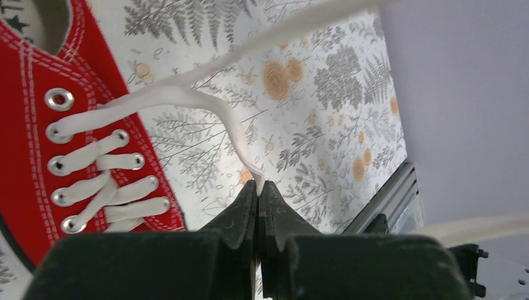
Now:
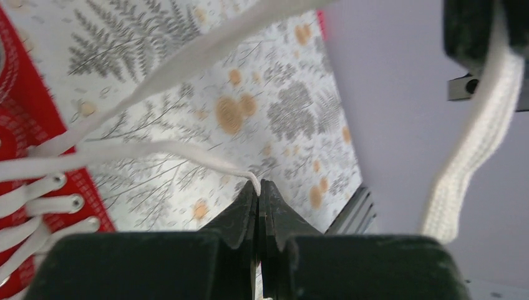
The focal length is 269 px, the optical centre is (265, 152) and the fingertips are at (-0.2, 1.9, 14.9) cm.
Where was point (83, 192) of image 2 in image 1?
[143, 152]
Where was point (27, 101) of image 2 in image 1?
[92, 60]
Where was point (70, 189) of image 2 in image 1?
[132, 148]
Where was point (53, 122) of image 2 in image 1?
[116, 82]
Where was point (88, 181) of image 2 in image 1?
[146, 141]
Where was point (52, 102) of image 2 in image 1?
[114, 62]
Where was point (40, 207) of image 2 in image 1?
[108, 163]
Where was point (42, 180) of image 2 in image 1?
[109, 137]
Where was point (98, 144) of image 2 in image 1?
[153, 106]
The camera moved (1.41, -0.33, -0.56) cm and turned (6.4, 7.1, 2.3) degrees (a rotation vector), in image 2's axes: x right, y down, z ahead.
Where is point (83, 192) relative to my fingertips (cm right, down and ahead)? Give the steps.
In image 1: (143, 152)
Lens distortion: small, but the parallax is too slight for a reliable depth
Depth by eye ≈ 15.3 cm
Right of the camera ≈ -10.5 cm
Down from the camera ≈ 2.3 cm
Offset = (right, down, depth) - fingertips = (-10.5, 2.3, 15.3) - (-0.2, 1.9, 14.9) = (-10.3, 0.4, 0.4) cm
Is that point where the fingertips would close? no
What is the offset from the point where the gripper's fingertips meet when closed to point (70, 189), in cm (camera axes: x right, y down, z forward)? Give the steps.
In image 1: (132, 148)
Lens distortion: small, but the parallax is too slight for a reliable depth
Depth by eye ≈ 14.7 cm
Right of the camera = (x - centre x) * depth / focal length = (70 - 265) * 14.7 / 269 = -10.7 cm
Down from the camera = (y - centre y) * depth / focal length = (189 - 152) * 14.7 / 269 = 2.0 cm
Offset = (right, down, depth) - fingertips = (-10.7, 2.0, 14.7) - (-0.2, 1.9, 14.9) = (-10.5, 0.1, -0.2) cm
Is that point where the fingertips would close? no
